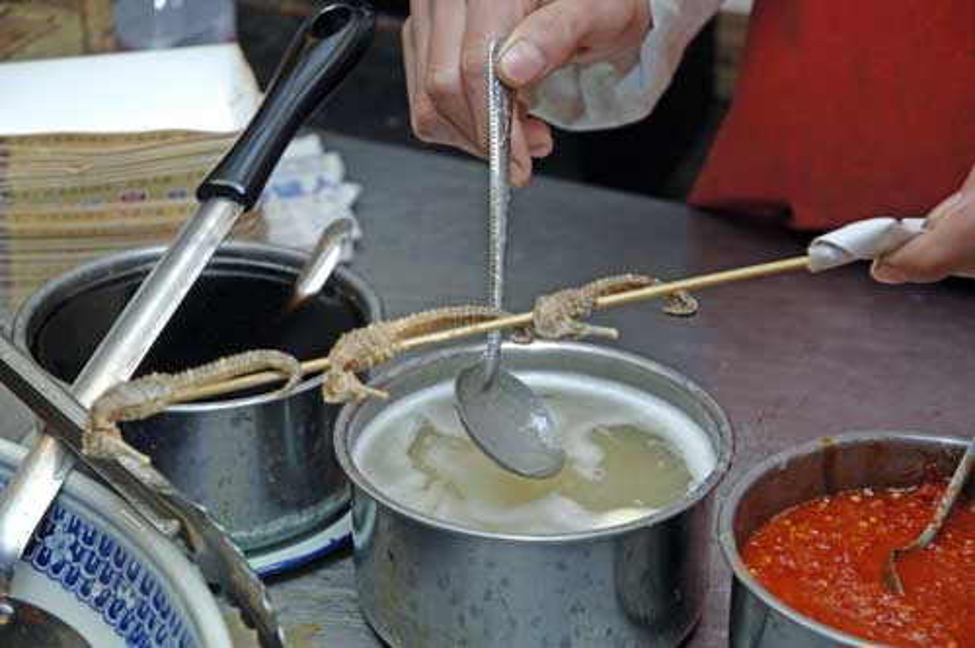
Input: I'm wondering how far the metal spoon at (486, 383) is from the clear broth at (576, 498). A rough figure will do. Use a full sentence.
Output: The vector from the clear broth at (576, 498) to the metal spoon at (486, 383) has a length of 69 millimetres.
Input: Would you say the pot rim at (545, 537) sits under 2000 millimetres away from the camera? Reply YES or NO.
Output: YES.
Input: Looking at this photo, what's the depth of the spot at (338, 537)? A rough figure will do. Tell me briefly.
Output: The spot at (338, 537) is at a depth of 980 millimetres.
Input: Report the depth value at the clear broth. A rough figure will do. Use a full sentence.
Output: From where the picture was taken, the clear broth is about 910 millimetres away.
Input: Which of the two, the spot at (800, 65) or the bamboo skewer at (515, 321), is further from the camera? Use a full sentence.
Output: Out of the spot at (800, 65) and the bamboo skewer at (515, 321), the one further from the camera is the spot at (800, 65).
